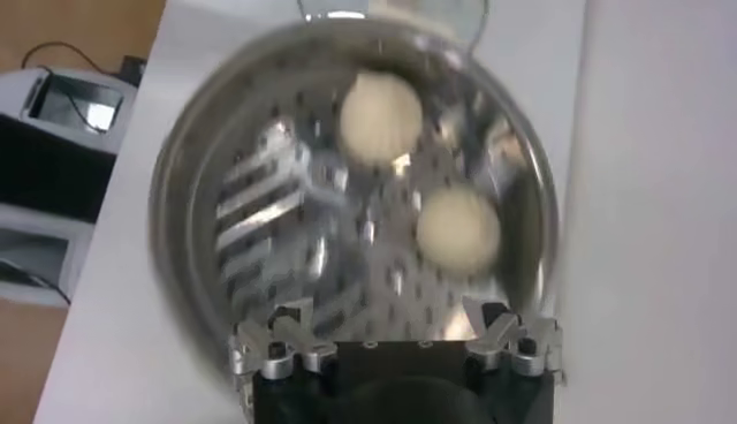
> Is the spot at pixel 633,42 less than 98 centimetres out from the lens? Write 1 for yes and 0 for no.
1
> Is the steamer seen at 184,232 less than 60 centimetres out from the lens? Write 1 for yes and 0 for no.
1
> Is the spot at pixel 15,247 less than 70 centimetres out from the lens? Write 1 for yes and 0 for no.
0
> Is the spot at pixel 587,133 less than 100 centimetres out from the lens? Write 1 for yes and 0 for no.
1
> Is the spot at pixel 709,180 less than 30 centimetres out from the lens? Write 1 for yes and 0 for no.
0
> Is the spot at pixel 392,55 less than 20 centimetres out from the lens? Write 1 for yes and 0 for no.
0
